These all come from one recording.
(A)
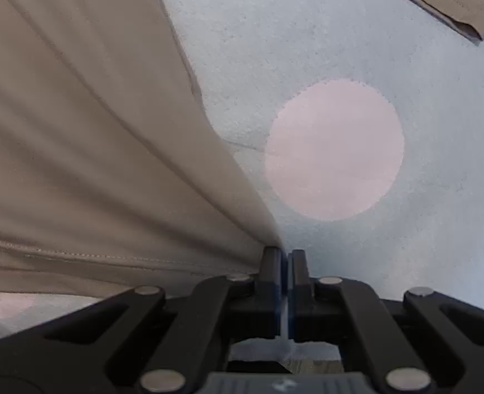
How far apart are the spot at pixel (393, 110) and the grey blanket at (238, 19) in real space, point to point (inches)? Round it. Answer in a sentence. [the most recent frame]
A straight line from the spot at pixel (393, 110) to the grey blanket at (238, 19) would be 4 inches long.

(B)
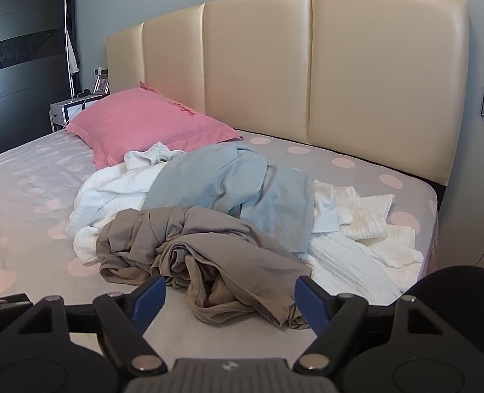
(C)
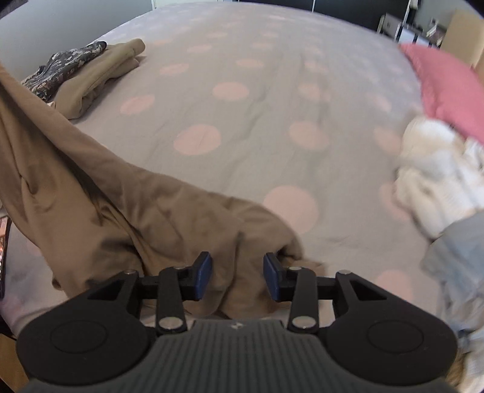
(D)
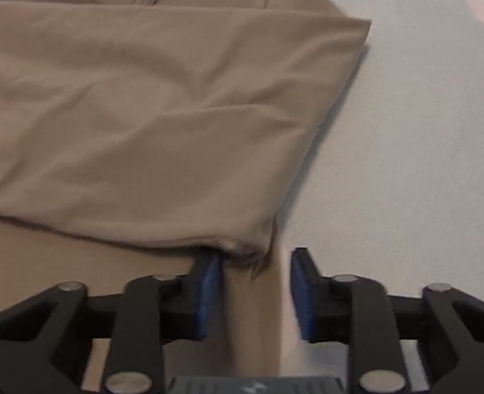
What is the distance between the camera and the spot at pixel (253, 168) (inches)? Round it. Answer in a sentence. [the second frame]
The spot at pixel (253, 168) lies at roughly 17 inches from the camera.

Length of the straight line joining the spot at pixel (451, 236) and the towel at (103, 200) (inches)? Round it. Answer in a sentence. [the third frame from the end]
From the spot at pixel (451, 236) to the towel at (103, 200) it is 39 inches.

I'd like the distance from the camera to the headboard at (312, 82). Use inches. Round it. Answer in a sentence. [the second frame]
The headboard at (312, 82) lies at roughly 34 inches from the camera.

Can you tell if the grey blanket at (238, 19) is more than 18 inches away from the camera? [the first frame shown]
No.

